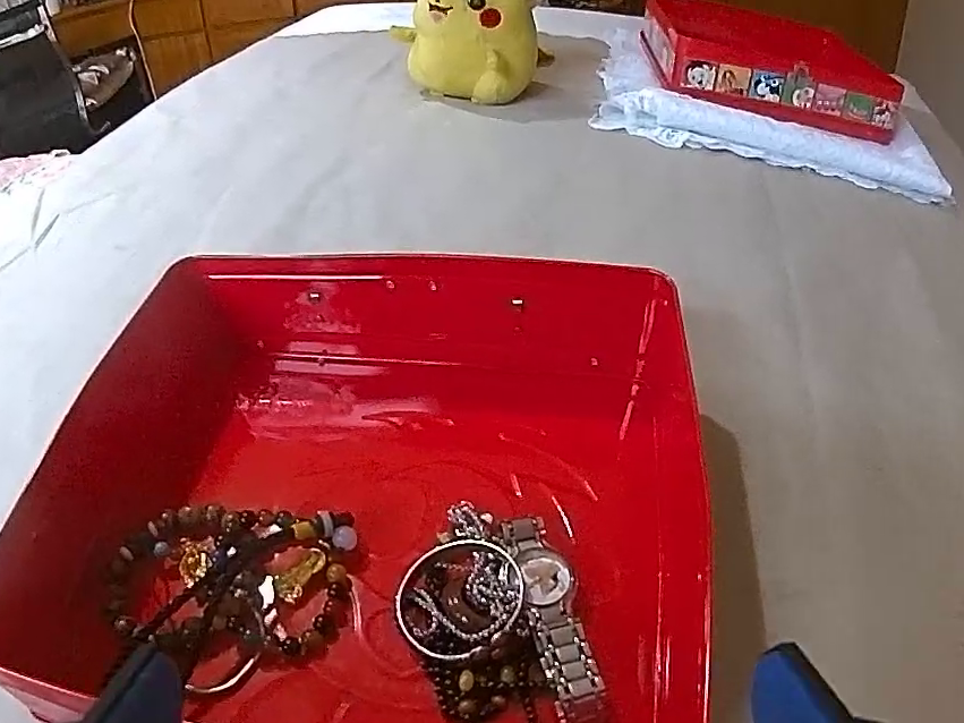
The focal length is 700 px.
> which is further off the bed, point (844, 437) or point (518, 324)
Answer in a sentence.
Point (518, 324) is higher.
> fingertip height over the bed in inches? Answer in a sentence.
I'd estimate 4.7 inches.
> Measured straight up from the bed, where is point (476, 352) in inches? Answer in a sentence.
Its height is 0.6 inches.
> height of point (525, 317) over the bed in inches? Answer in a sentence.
It's 1.4 inches up.
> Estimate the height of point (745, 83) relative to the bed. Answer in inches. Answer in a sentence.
It's 2.0 inches up.
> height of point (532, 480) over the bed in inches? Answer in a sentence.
It's 0.0 inches up.
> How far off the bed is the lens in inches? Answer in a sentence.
It's 9.5 inches up.
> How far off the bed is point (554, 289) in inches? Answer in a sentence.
It's 2.1 inches up.
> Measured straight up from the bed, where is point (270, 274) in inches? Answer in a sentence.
Its height is 2.1 inches.
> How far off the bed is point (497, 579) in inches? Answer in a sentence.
Its height is 0.6 inches.
